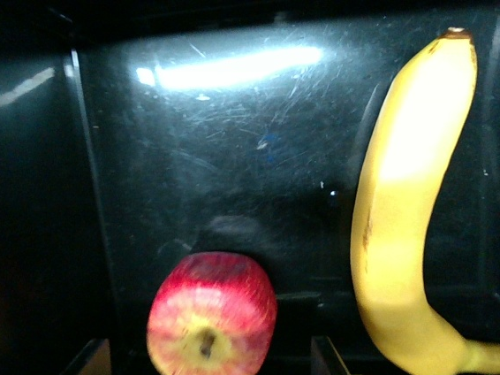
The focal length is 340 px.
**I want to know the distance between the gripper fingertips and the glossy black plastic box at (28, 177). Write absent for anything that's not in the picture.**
0.121 meters

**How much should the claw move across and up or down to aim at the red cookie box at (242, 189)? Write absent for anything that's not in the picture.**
absent

